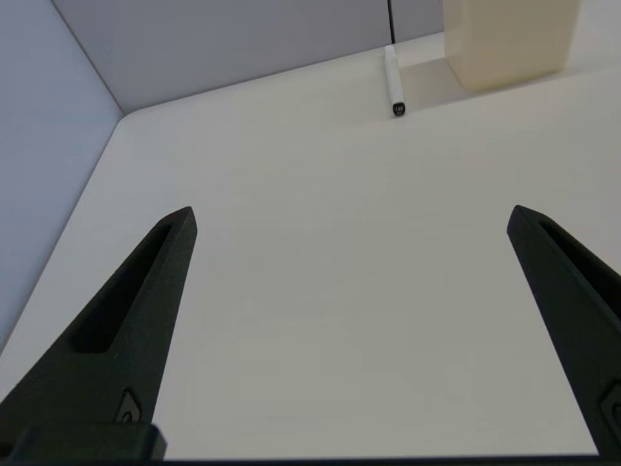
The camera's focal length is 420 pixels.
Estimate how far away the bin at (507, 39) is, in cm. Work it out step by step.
Actual span ~ 12.6 cm
Edge pixels: (444, 45), (570, 45)
Span in pixels = 570 - 444 = 126 px
Depth = focal length * actual span / span in pixels = 420 * 12.6 / 126 = 42.0 cm
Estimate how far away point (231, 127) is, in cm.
52.3
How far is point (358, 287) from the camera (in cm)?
31.2
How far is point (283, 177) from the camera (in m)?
0.426
